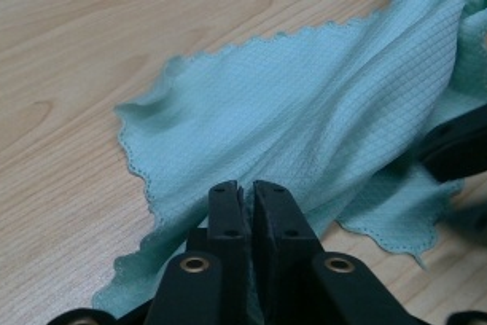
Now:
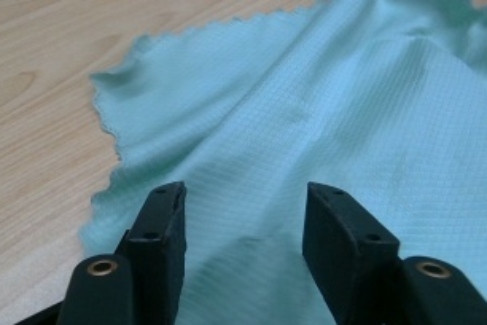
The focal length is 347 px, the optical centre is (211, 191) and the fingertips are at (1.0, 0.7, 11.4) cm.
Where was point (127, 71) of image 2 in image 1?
[157, 101]
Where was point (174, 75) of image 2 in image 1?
[211, 102]
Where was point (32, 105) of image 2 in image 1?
[48, 142]
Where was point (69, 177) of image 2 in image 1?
[90, 233]
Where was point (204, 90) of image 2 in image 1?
[248, 120]
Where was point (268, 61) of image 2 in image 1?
[320, 83]
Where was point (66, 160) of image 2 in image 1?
[87, 210]
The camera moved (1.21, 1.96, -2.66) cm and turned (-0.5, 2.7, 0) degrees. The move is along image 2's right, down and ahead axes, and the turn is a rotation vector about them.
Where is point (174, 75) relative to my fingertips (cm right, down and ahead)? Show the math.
Same point in image 1: (211, 102)
Lens distortion: small
Without the rotation = (211, 102) rotated by (0.5, -2.7, 0) degrees = (195, 99)
Disparity in y = 99 - 75 = 24 px
Pixels from centre = 99 - 191 = -92 px
Depth = (focal length * move down - pixels from centre * move ahead) / disparity = (347 * 1.96 - (-92) * (-2.66)) / 24 = (680.12 - 244.72) / 24 = 435.4 / 24 = 18.1 cm
Right of the camera = (x - centre x) * depth / focal length = (174 - 211) * 18.1 / 347 = -1.9 cm
Down from the camera = (y - centre y) * depth / focal length = (75 - 191) * 18.1 / 347 = -6.1 cm
From the fingertips = (right, down, depth) - fingertips = (-1.9, -6.1, 18.1) - (1.0, 0.7, 11.4) = (-2.9, -6.8, 6.7) cm
Between the fingers? no
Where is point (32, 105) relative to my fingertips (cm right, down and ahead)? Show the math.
Same point in image 1: (48, 142)
Lens distortion: small
Without the rotation = (48, 142) rotated by (0.5, -2.7, 0) degrees = (27, 138)
Disparity in y = 138 - 105 = 33 px
Pixels from centre = 138 - 191 = -53 px
Depth = (focal length * move down - pixels from centre * move ahead) / disparity = (347 * 1.96 - (-53) * (-2.66)) / 33 = (680.12 - 140.98) / 33 = 539.14 / 33 = 16.3 cm
Right of the camera = (x - centre x) * depth / focal length = (32 - 211) * 16.3 / 347 = -8.4 cm
Down from the camera = (y - centre y) * depth / focal length = (105 - 191) * 16.3 / 347 = -4.0 cm
From the fingertips = (right, down, depth) - fingertips = (-8.4, -4.0, 16.3) - (1.0, 0.7, 11.4) = (-9.4, -4.7, 4.9) cm
Between the fingers? no
